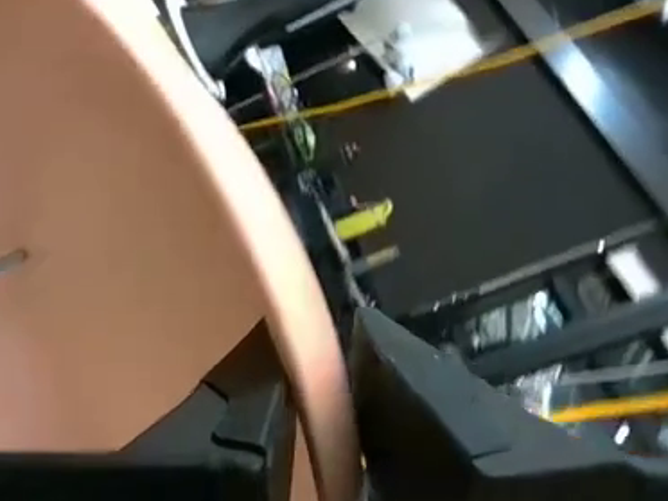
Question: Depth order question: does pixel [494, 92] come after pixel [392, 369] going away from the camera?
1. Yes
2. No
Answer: 1

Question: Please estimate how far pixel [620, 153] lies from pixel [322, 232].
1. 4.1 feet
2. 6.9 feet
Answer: 2

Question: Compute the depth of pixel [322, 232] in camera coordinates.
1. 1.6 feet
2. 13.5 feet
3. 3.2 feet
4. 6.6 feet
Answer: 4

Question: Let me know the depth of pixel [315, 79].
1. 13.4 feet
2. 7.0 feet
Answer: 1

